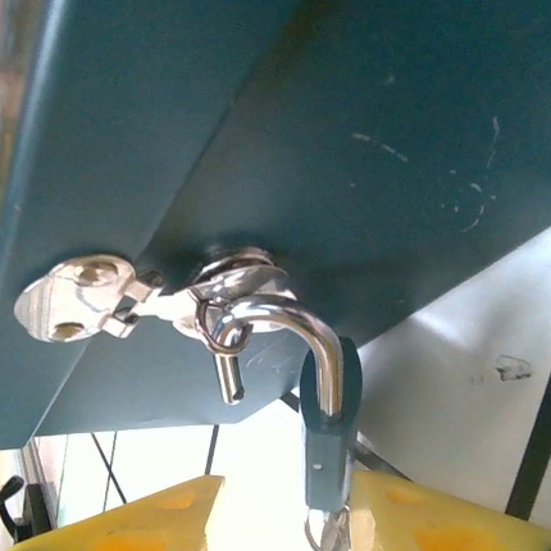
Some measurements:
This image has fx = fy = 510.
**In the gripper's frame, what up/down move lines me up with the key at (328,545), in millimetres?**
Down by 24 millimetres.

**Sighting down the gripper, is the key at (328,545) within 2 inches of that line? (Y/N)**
Y.

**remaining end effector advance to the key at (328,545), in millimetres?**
Approx. 10 millimetres.

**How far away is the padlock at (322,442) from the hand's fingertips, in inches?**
Approx. 0.8 inches.

